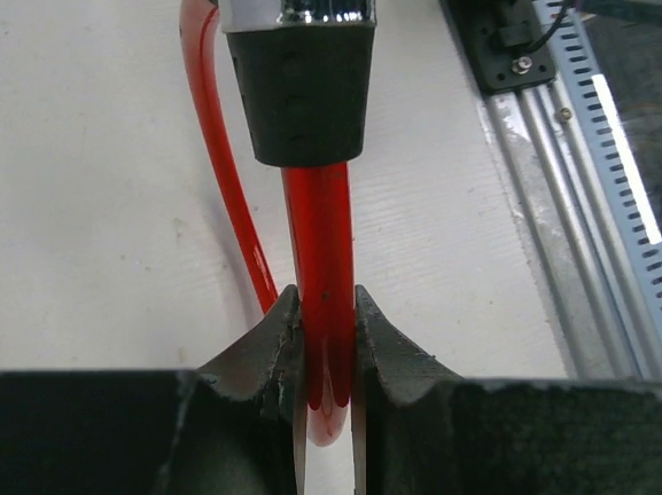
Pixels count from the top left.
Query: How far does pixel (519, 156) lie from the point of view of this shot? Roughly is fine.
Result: approximately 35 centimetres
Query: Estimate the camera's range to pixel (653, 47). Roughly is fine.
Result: approximately 39 centimetres
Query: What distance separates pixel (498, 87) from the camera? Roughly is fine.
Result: approximately 34 centimetres
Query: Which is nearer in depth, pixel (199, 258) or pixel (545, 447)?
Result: pixel (545, 447)
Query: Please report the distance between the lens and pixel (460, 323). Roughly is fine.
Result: approximately 32 centimetres
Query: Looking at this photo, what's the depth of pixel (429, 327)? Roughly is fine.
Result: approximately 31 centimetres
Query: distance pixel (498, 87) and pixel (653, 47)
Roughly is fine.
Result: approximately 17 centimetres
